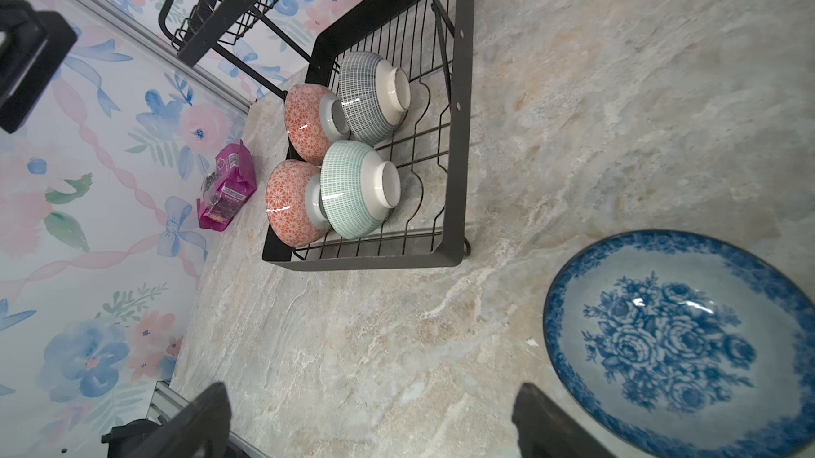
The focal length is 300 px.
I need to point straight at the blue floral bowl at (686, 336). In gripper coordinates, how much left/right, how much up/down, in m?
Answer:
right by 0.20 m / down by 0.06 m
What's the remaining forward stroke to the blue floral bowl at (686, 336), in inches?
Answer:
around 3 in
